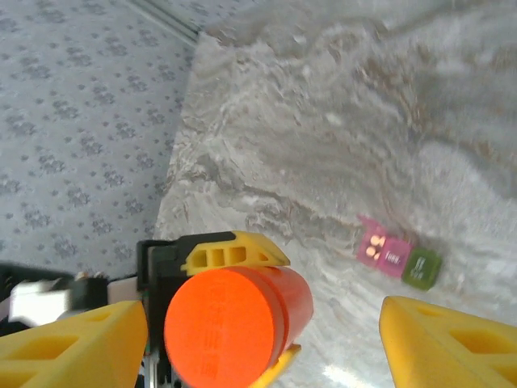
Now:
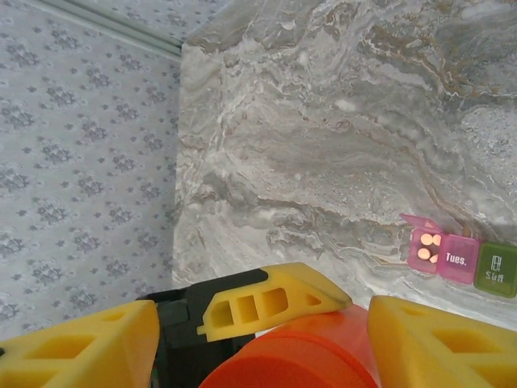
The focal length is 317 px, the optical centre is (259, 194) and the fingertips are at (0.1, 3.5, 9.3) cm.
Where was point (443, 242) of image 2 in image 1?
[386, 244]
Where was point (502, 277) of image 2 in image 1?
[421, 275]
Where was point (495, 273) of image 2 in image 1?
[417, 271]
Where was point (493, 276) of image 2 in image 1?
[415, 274]
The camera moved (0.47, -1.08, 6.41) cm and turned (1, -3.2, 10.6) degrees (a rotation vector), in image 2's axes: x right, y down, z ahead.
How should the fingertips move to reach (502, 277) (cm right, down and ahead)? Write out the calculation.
In image 1: (421, 275)
Lens distortion: small
With the camera's turn undone = (421, 275) rotated by (-1, 3.2, -10.6) degrees = (458, 250)
Disparity in x = 458 − 502 = -44 px
Pixels from centre = 458 − 259 = 199 px
Depth = (focal length × move right − pixels from centre × move ahead) ÷ disparity = (317 × 0.47 − 199 × 6.41) ÷ (-44) = (148.99 − 1275.59) ÷ (-44) = -1126.6 ÷ (-44) = 25.6 cm
Right of the camera ≈ 19.9 cm
Down from the camera ≈ 6.9 cm
From the fingertips = (right, down, depth) − fingertips = (19.9, 6.9, 25.6) − (0.1, 3.5, 9.3) = (19.8, 3.4, 16.3) cm
Is that point where the fingertips would close? no
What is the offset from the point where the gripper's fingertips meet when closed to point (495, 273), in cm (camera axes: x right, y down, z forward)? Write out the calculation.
In image 1: (417, 271)
Lens distortion: small
With the camera's turn undone = (417, 271) rotated by (-1, 3.2, -10.6) degrees = (453, 246)
Disparity in x = 453 − 495 = -42 px
Pixels from centre = 453 − 259 = 194 px
Depth = (focal length × move right − pixels from centre × move ahead) ÷ disparity = (317 × 0.47 − 194 × 6.41) ÷ (-42) = (148.99 − 1243.54) ÷ (-42) = -1094.55 ÷ (-42) = 26.1 cm
Right of the camera ≈ 19.8 cm
Down from the camera ≈ 6.6 cm
From the fingertips = (right, down, depth) − fingertips = (19.8, 6.6, 26.1) − (0.1, 3.5, 9.3) = (19.7, 3.1, 16.8) cm
Is that point where the fingertips would close? no
